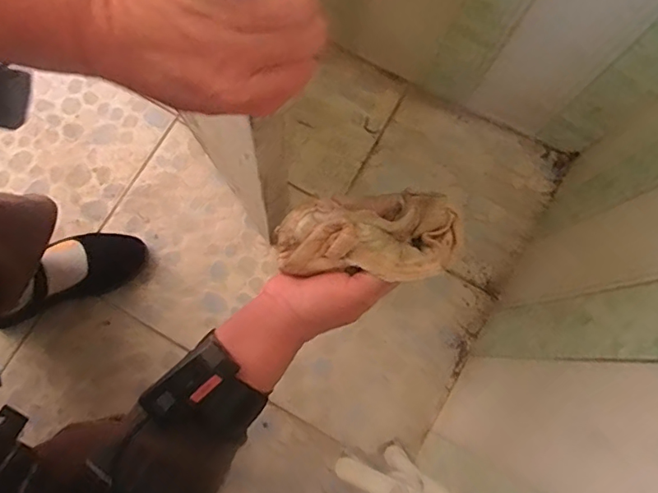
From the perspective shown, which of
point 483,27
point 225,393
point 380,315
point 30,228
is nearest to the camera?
point 225,393

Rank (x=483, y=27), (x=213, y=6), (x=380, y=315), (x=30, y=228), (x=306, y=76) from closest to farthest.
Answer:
(x=213, y=6) < (x=306, y=76) < (x=30, y=228) < (x=483, y=27) < (x=380, y=315)

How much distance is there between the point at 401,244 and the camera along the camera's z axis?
0.432 metres

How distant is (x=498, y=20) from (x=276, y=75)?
48.9 centimetres

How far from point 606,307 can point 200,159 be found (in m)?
0.601

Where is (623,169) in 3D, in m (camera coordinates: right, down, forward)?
(0.348, -0.091, 0.604)

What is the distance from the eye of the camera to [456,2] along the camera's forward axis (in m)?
0.651

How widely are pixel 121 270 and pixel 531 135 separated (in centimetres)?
67.7

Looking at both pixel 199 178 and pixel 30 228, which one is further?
pixel 199 178

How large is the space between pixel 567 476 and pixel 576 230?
34.8cm

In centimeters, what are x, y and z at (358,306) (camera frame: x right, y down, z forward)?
(2.4, 4.9, 42.1)

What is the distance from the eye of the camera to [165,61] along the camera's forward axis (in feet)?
0.815

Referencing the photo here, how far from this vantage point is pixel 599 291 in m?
0.508

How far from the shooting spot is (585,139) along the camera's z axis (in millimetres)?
760

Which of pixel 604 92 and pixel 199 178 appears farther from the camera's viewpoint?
pixel 199 178

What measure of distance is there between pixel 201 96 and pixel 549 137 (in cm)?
68.7

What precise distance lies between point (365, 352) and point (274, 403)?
15.0 cm

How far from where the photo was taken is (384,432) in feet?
2.414

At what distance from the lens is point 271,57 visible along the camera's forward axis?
255 mm

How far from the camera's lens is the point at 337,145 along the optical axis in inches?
32.30

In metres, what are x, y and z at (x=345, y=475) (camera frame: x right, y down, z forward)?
(0.014, 0.186, 0.415)

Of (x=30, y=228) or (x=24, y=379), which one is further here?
(x=24, y=379)

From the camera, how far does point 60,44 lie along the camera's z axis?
24.9 cm
